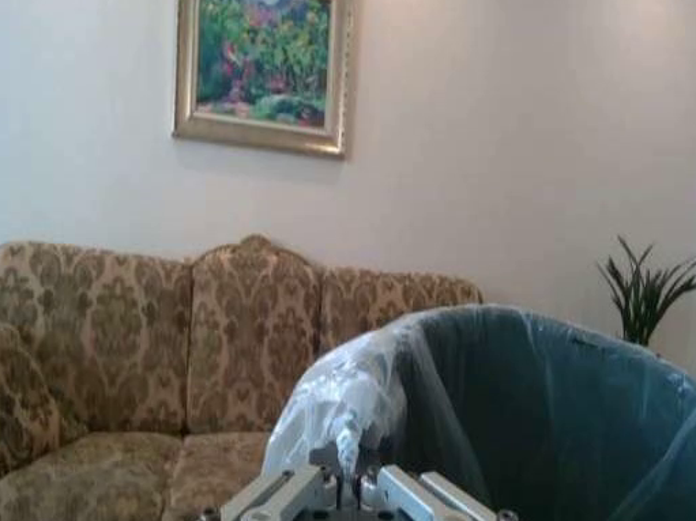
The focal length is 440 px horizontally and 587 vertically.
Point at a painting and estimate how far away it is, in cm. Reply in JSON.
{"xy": [262, 76], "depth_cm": 208.6}
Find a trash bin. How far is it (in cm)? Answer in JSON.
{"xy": [561, 423], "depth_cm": 27.4}
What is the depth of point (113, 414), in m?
1.64
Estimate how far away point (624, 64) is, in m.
2.51
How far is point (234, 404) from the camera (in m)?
1.75
